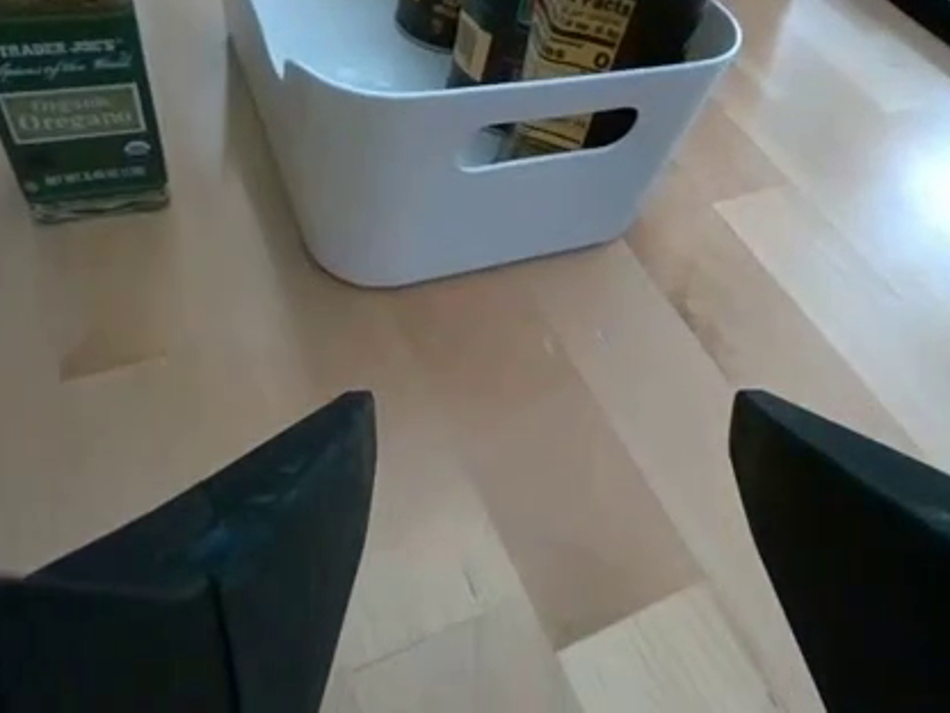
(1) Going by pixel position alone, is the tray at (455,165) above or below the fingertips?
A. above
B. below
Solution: A
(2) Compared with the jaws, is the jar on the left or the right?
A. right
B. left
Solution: B
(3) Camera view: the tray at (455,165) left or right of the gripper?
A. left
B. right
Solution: A
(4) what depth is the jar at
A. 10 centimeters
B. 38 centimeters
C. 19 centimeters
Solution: C
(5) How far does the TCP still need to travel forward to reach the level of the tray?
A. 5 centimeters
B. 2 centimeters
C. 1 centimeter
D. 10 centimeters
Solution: D
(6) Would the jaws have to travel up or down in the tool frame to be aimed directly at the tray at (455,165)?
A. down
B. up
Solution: B
